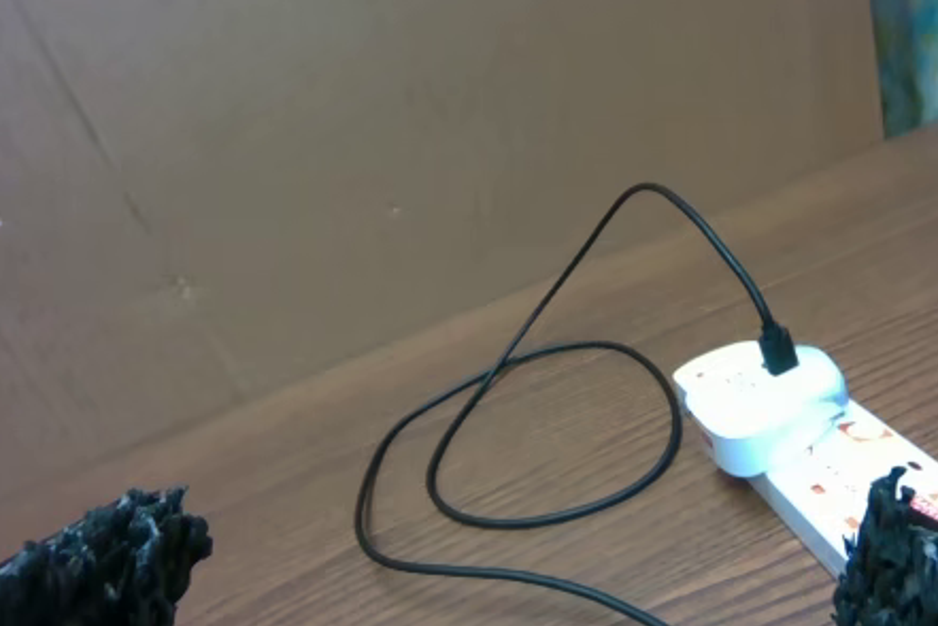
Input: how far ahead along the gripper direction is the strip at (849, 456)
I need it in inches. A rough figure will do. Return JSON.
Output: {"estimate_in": 7}
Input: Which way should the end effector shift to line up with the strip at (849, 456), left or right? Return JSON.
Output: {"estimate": "right"}
